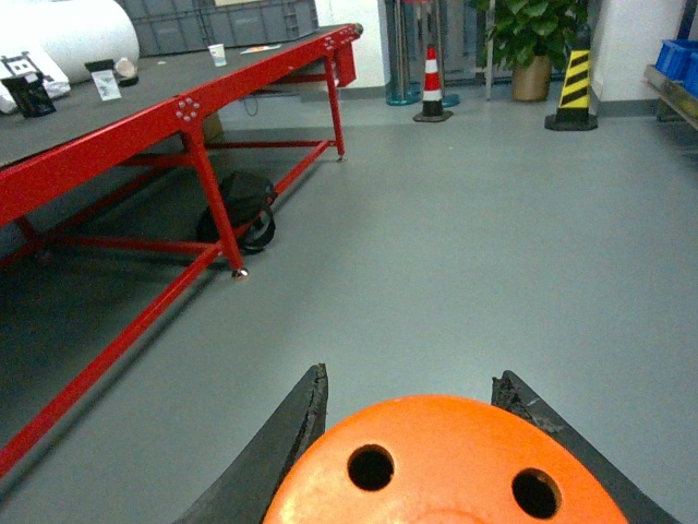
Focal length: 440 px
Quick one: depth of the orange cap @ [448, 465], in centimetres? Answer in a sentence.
From where the picture was taken, the orange cap @ [448, 465] is about 6.2 centimetres away.
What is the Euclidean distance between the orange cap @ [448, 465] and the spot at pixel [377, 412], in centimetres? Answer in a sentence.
The spot at pixel [377, 412] lies at a distance from the orange cap @ [448, 465] of about 1.4 centimetres.
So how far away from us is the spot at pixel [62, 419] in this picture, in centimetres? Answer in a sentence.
The distance between the lens and the spot at pixel [62, 419] is 143.1 centimetres.
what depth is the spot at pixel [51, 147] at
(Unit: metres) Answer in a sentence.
The spot at pixel [51, 147] has a depth from the camera of 1.164 metres.
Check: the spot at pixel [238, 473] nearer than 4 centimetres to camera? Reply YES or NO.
NO.
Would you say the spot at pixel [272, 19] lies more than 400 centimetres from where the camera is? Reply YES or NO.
NO.
